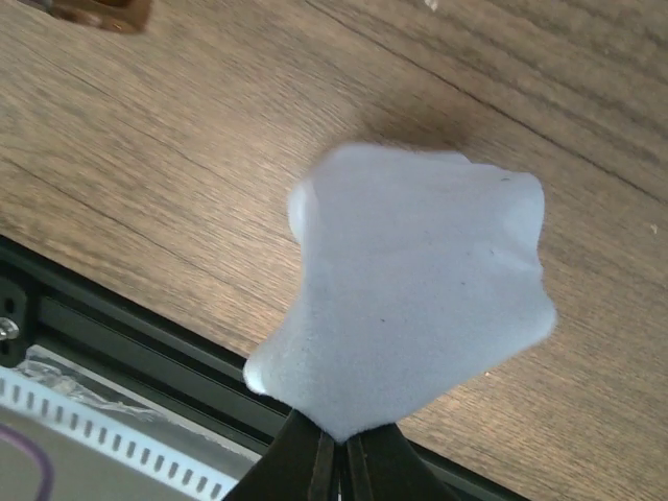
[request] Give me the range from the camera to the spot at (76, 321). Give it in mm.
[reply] approximately 248 millimetres
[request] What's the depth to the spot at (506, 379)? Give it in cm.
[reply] approximately 21.4 centimetres
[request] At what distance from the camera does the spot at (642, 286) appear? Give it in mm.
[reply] approximately 184 millimetres
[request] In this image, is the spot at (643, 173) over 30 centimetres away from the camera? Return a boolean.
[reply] false
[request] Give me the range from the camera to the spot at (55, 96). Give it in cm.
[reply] approximately 19.7 centimetres
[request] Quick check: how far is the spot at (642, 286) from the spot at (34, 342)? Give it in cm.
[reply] approximately 34.4 centimetres
